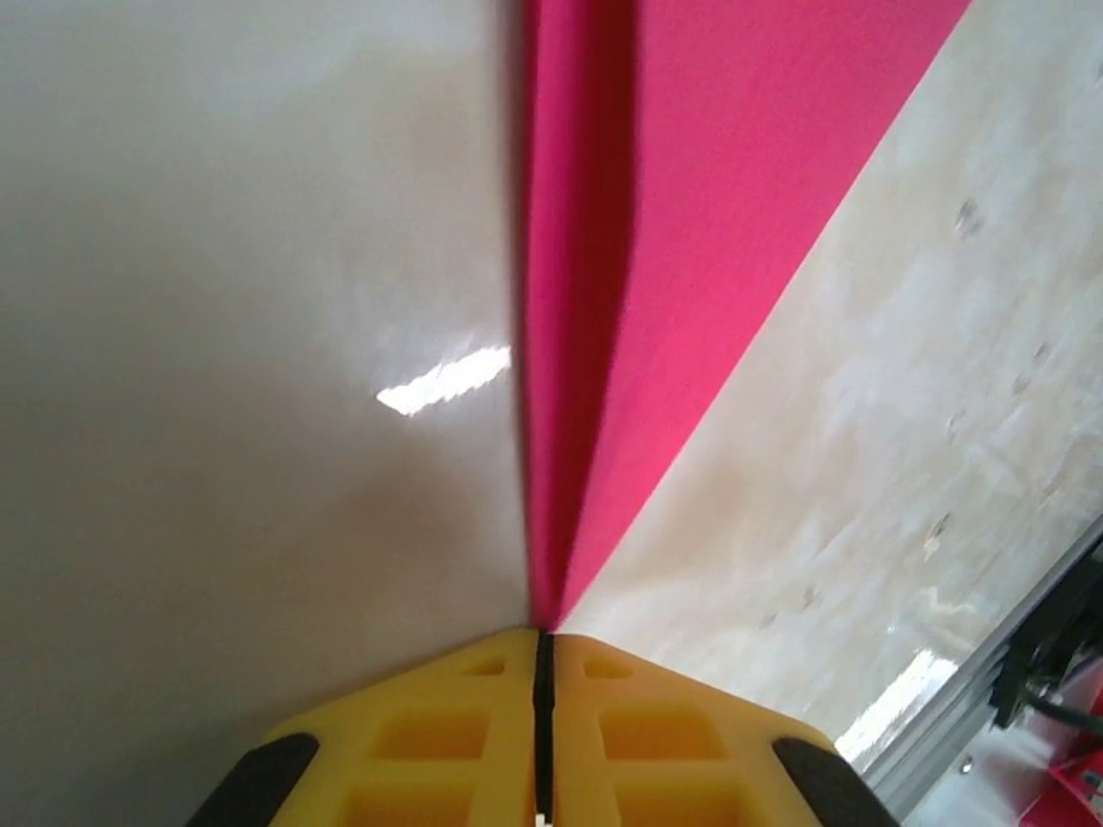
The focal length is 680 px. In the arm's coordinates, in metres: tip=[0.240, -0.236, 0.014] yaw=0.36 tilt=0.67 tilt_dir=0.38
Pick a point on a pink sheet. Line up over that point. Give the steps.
Pink sheet: at (702, 130)
Where the gripper would land: (538, 659)
Gap right in the picture ≈ 0.019 m
Gap up in the picture ≈ 0.069 m
Picture right, in the arm's axes = (cos(yaw), sin(yaw)) = (cos(0.36), sin(0.36)) = (0.936, 0.352)
Picture up, in the arm's axes = (-sin(yaw), cos(yaw)) = (-0.352, 0.936)
Move = gap right · picture right + gap up · picture up = 0.019 · (0.936, 0.352) + 0.069 · (-0.352, 0.936) = (-0.007, 0.071) m
New position = tip + move = (0.240, -0.236) + (-0.007, 0.071) = (0.233, -0.165) m
Length of the move = √((-0.007)² + 0.071²) = 0.071 m
Lined up to begin with (within 0.02 m)? 0.071 ≥ 0.02, so no
